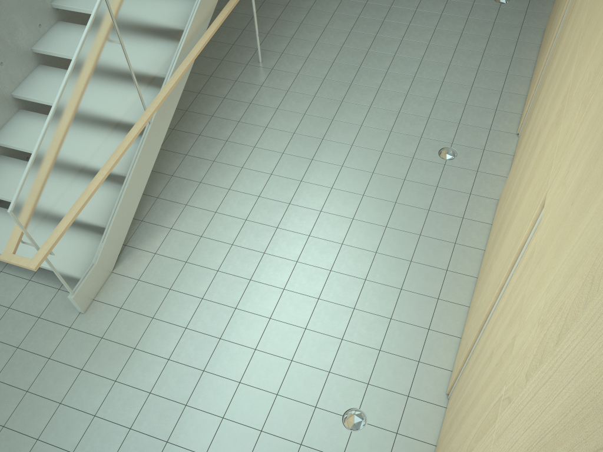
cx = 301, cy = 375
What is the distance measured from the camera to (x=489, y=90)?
5478mm

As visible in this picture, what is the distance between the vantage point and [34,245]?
3668 mm

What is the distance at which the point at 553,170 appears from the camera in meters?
2.03

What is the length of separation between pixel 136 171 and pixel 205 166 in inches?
34.8

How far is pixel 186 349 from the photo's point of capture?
417 cm

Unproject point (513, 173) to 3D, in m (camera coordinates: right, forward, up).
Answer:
(1.68, 3.96, 1.60)

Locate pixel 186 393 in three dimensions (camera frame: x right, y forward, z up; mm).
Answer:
(-917, 3983, -142)

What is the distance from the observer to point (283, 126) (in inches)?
212

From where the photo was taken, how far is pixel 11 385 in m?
4.10

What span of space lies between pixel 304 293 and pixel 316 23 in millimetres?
4121

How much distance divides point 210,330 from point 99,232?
1285 millimetres

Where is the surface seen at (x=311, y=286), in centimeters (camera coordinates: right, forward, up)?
(9, 440, 79)

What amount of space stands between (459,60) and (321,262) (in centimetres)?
331

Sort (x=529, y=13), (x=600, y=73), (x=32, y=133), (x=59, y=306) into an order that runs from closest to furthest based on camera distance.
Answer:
1. (x=600, y=73)
2. (x=59, y=306)
3. (x=32, y=133)
4. (x=529, y=13)

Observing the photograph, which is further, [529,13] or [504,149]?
[529,13]

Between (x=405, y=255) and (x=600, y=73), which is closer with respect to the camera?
(x=600, y=73)

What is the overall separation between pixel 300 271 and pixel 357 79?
279 cm

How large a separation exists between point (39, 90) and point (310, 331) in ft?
11.7

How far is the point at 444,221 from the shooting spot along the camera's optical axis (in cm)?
466

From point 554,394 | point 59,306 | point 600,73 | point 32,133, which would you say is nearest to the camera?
point 554,394

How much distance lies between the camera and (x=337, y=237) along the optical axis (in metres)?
4.63

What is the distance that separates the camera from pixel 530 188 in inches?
104

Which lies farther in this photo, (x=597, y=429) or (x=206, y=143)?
(x=206, y=143)
